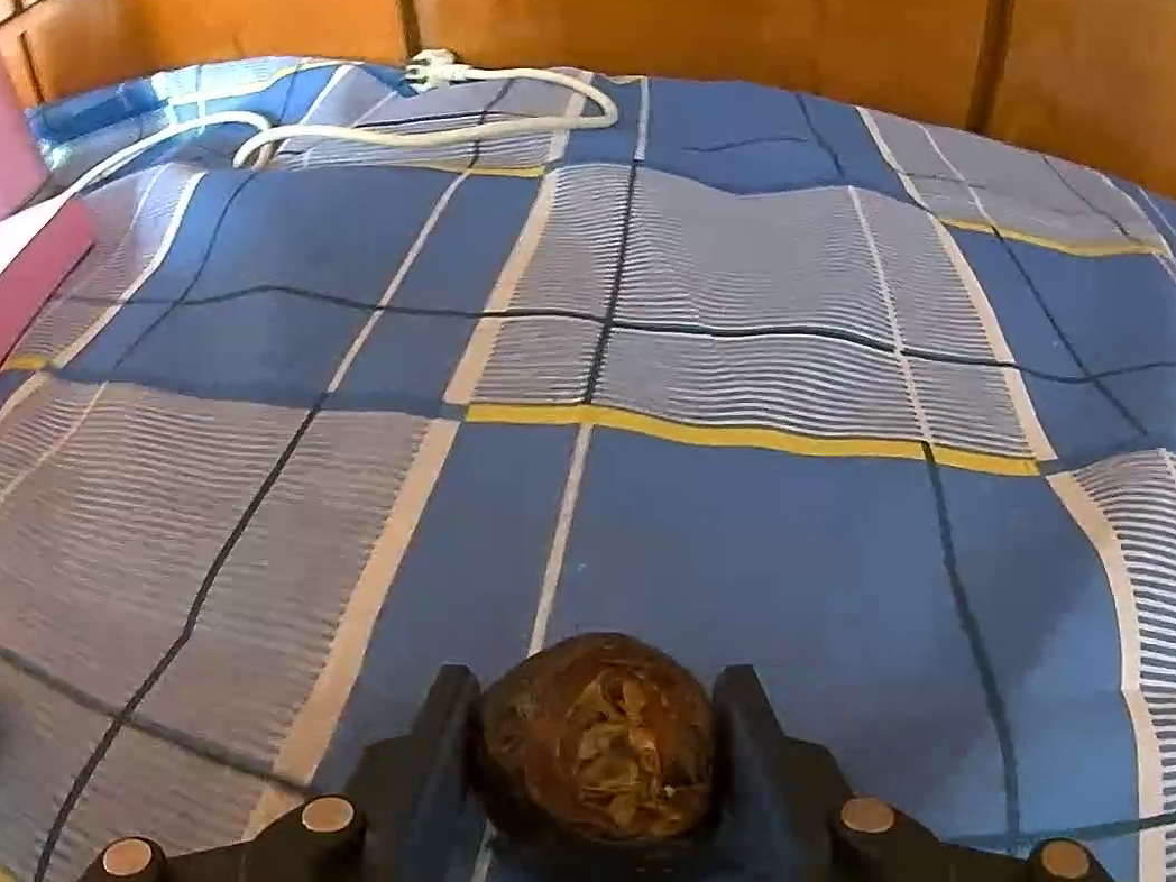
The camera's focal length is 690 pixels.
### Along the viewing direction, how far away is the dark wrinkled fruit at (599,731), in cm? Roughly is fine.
10 cm or so.

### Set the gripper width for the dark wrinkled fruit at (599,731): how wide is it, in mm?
35 mm

